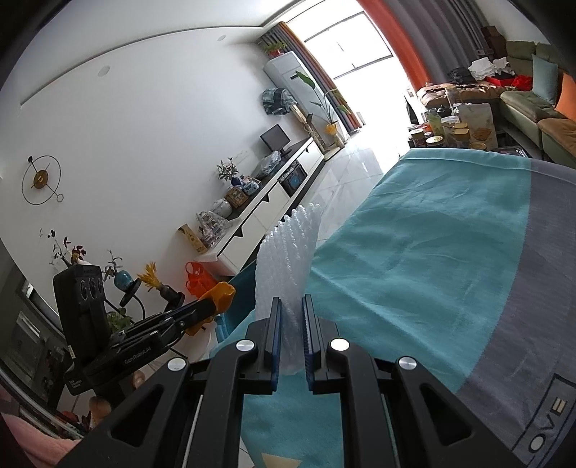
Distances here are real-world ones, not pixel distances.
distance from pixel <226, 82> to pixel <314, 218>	288.4 cm
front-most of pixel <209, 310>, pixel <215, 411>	Pixel <215, 411>
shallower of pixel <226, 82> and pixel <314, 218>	Pixel <314, 218>
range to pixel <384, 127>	260.9 cm
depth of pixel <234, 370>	6.3 cm
